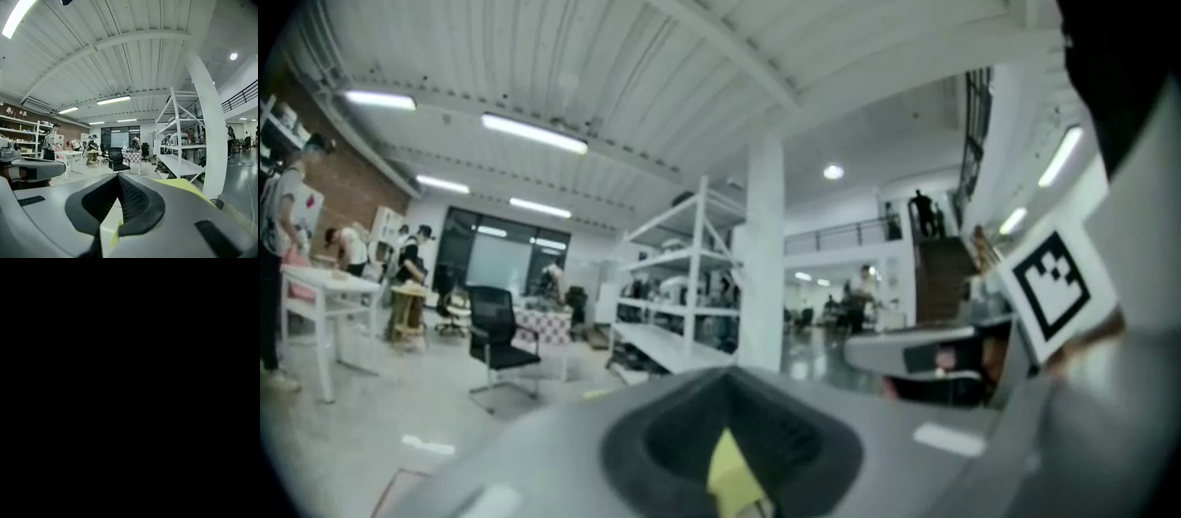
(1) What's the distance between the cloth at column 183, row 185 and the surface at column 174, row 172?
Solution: 0.59 metres
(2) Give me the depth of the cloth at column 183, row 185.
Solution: 0.66 metres
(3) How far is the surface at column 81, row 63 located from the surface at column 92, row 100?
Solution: 1.73 metres
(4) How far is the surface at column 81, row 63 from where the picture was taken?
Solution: 1.43 metres
